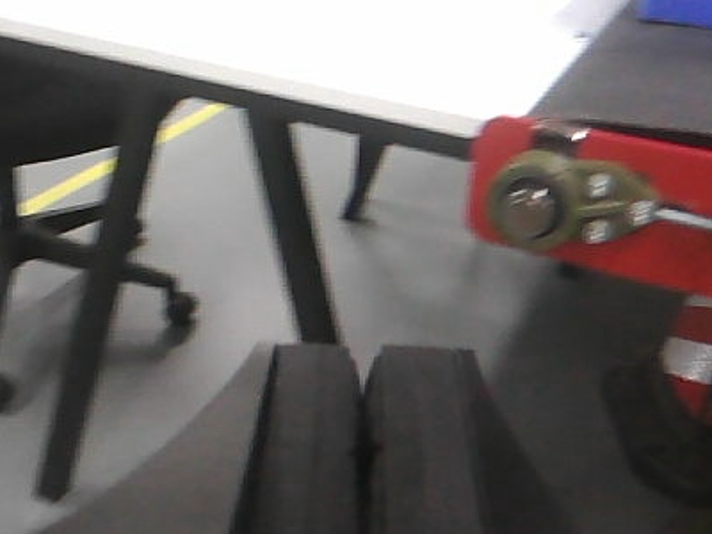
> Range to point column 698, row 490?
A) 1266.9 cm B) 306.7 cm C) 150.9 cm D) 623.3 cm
C) 150.9 cm
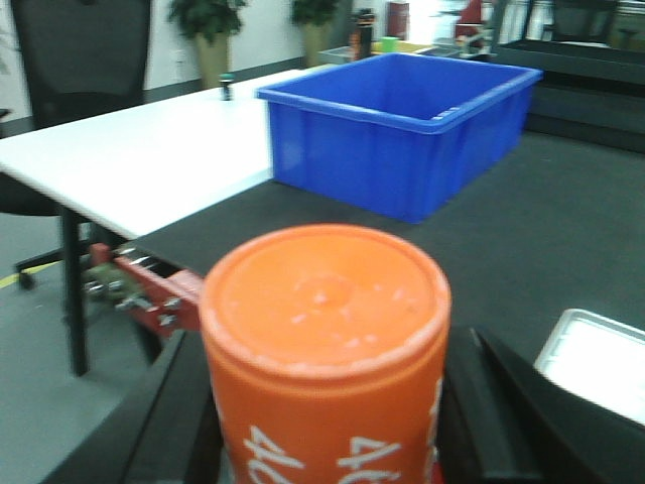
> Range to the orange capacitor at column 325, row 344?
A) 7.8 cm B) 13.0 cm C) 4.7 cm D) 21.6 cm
A) 7.8 cm
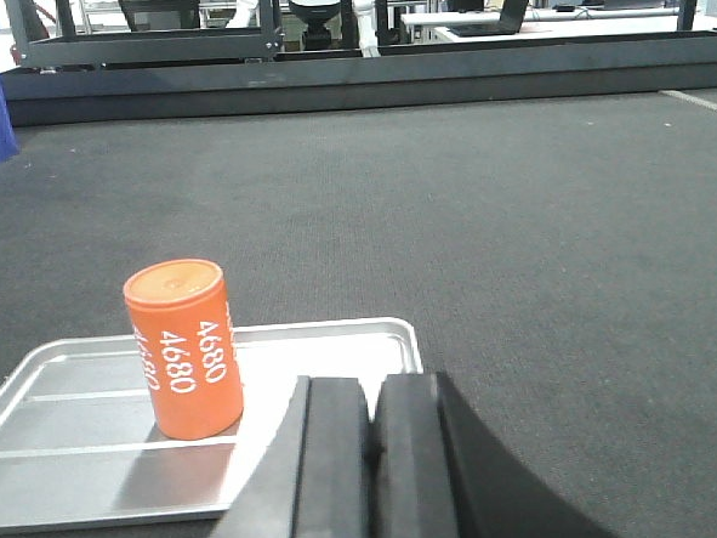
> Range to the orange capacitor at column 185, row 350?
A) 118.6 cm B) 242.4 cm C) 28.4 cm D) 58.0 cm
C) 28.4 cm
